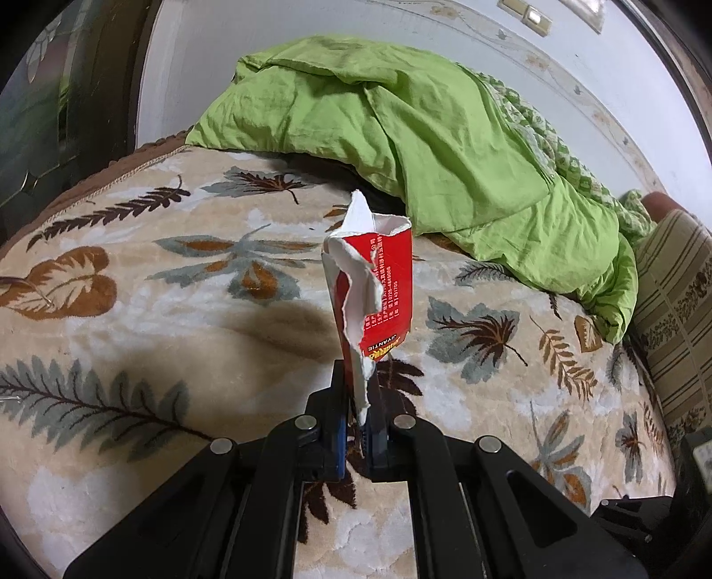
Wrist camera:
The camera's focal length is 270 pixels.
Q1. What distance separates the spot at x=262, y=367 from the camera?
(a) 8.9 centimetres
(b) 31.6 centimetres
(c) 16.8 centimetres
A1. c

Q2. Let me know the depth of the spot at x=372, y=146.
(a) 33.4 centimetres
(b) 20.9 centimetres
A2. a

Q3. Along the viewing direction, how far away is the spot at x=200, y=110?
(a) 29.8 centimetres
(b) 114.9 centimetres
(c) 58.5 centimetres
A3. c

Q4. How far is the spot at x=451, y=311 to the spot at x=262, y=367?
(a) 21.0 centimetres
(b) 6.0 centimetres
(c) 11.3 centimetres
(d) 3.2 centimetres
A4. a

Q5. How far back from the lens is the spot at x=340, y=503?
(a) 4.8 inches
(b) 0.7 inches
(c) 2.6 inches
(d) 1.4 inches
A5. a

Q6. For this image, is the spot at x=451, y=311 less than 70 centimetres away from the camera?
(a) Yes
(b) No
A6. a

